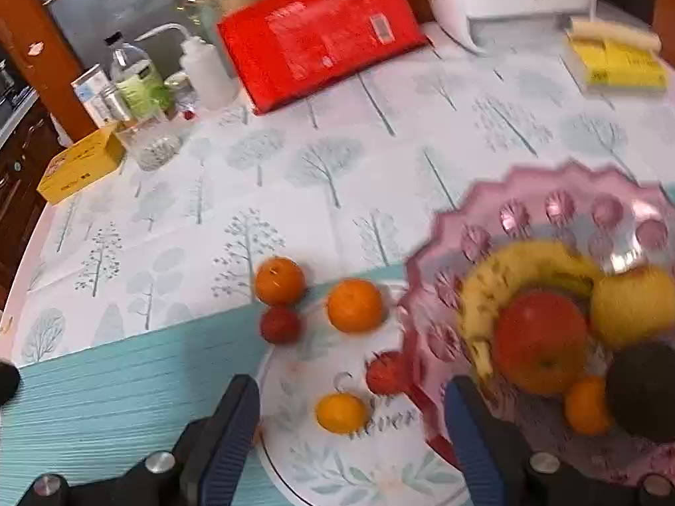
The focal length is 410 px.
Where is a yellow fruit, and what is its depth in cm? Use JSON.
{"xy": [340, 412], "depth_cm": 27.2}
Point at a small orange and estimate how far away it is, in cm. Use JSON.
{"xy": [281, 279], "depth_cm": 34.1}
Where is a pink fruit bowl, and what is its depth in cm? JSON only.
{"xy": [613, 220], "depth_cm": 28.7}
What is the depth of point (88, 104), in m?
0.611
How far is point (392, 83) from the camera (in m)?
0.533
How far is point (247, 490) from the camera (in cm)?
27.7
